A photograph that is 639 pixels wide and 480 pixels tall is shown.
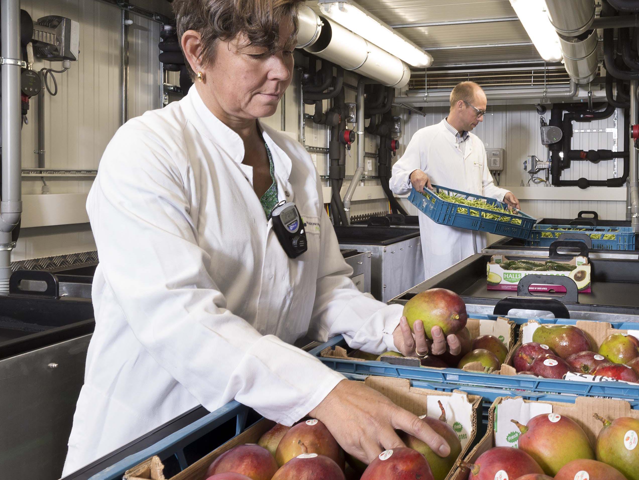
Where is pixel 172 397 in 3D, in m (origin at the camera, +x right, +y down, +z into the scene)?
(-0.29, 0.32, 1.42)

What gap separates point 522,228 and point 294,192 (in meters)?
2.31

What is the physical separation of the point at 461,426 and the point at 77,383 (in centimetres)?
176

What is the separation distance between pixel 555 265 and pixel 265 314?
163cm

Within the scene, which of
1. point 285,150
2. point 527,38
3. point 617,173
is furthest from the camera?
point 617,173

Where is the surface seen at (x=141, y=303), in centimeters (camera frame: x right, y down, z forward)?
(-28, 10, 113)

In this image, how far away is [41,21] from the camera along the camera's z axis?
3.55 m

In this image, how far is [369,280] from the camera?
15.9ft

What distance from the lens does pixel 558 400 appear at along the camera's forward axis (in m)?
0.97

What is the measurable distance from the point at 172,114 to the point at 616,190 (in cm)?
707

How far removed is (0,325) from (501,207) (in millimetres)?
2477

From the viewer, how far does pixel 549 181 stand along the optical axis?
25.8ft

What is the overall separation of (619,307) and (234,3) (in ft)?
4.55

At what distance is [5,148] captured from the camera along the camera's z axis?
318 cm

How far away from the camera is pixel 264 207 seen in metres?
1.45

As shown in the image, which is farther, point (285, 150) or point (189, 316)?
point (285, 150)

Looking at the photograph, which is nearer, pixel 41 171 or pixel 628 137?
pixel 41 171

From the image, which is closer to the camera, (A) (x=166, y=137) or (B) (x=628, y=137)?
(A) (x=166, y=137)

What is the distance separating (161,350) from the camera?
1.13m

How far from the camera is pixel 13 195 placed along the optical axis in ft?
10.5

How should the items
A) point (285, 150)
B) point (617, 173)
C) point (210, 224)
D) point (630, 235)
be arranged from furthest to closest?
point (617, 173), point (630, 235), point (285, 150), point (210, 224)

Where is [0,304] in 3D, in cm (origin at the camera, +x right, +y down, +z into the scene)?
(-119, 24, 275)

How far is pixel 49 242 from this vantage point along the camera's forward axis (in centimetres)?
392
